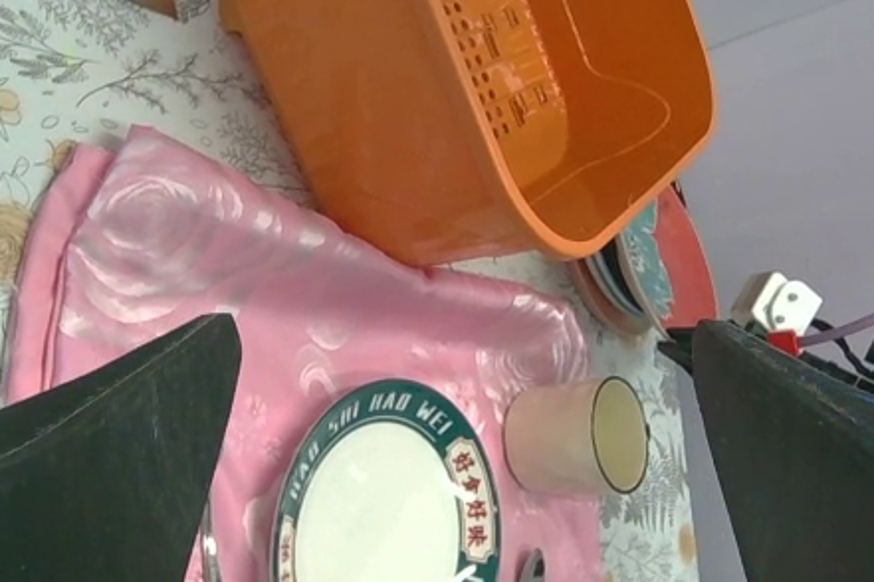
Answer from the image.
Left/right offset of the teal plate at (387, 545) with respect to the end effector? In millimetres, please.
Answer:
left by 52 millimetres
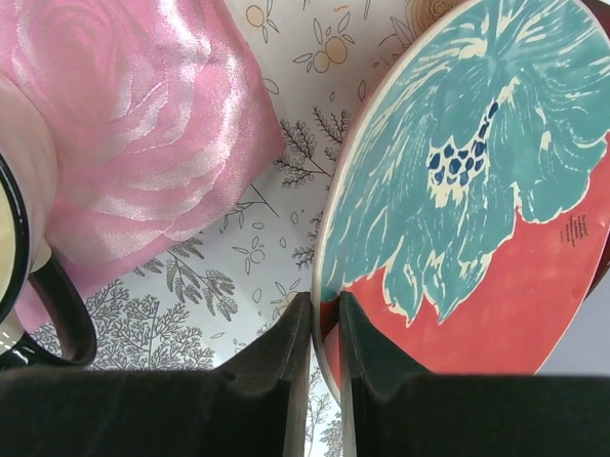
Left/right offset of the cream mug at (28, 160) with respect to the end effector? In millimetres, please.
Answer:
left by 86 millimetres
